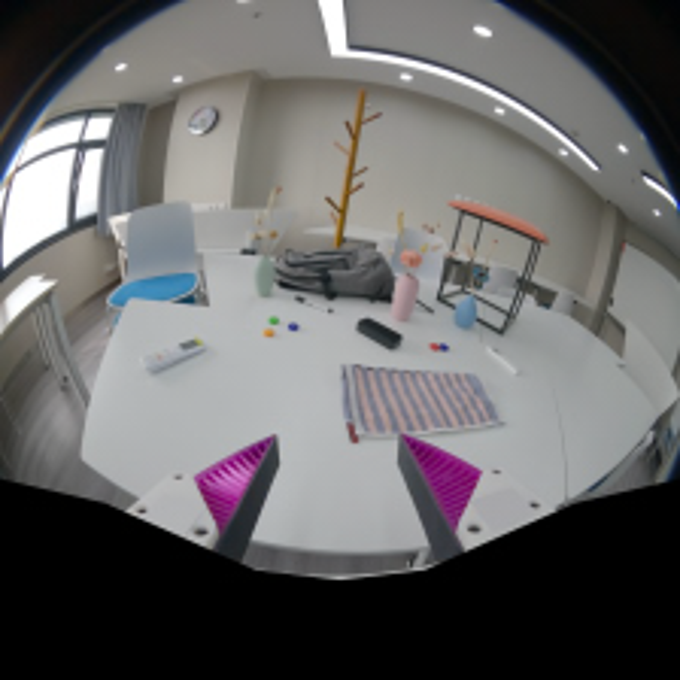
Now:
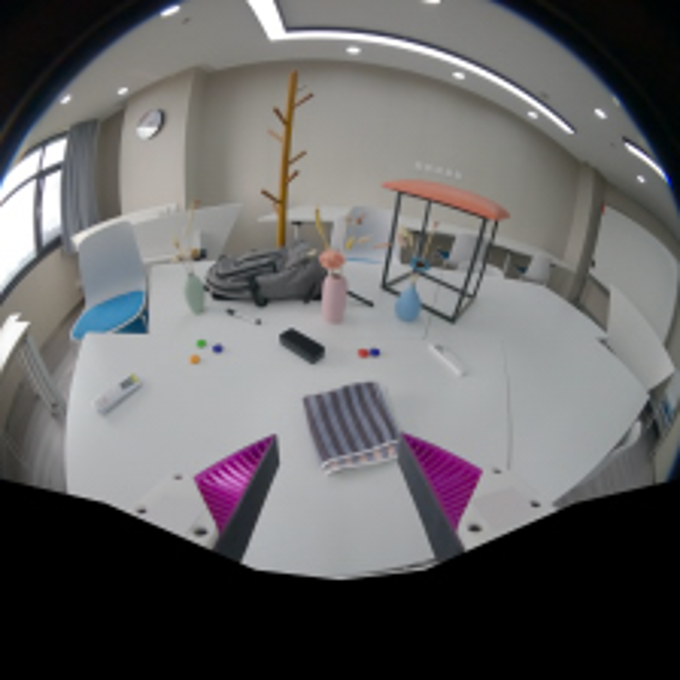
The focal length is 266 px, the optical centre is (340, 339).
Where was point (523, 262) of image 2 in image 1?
[548, 299]
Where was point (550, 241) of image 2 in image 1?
[574, 279]
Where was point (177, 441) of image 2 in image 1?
[254, 405]
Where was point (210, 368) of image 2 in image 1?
[285, 344]
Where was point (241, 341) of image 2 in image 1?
[316, 323]
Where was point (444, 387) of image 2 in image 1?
[505, 381]
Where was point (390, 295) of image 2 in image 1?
[445, 307]
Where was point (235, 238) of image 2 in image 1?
[275, 249]
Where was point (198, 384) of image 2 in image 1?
[276, 354]
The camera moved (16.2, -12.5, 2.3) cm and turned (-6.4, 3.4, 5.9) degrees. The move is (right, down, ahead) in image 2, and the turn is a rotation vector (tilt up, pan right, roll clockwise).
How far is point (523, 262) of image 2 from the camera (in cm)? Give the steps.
Match in image 1: (548, 299)
Lens distortion: too large to triangulate
Depth ~ 302.5 cm
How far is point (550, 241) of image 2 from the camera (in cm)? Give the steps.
Match in image 1: (574, 279)
Lens distortion: too large to triangulate
Depth ~ 280.2 cm
